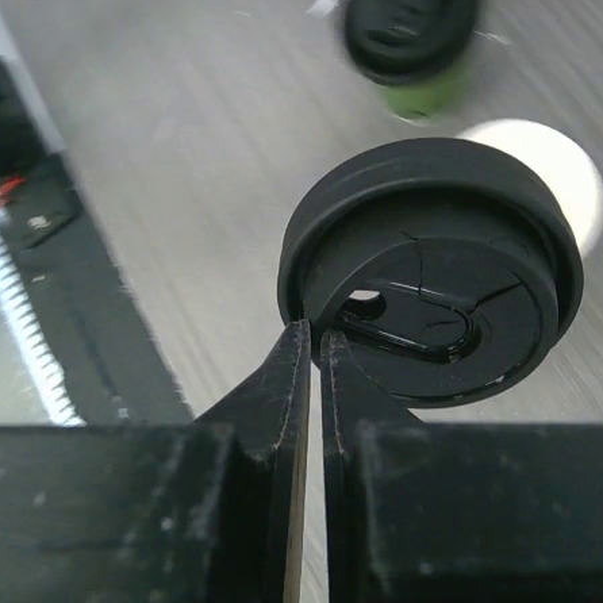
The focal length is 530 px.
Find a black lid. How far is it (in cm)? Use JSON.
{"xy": [411, 14], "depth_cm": 30.4}
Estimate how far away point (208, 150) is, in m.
0.469
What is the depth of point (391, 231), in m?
0.130
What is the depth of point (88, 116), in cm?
50.7
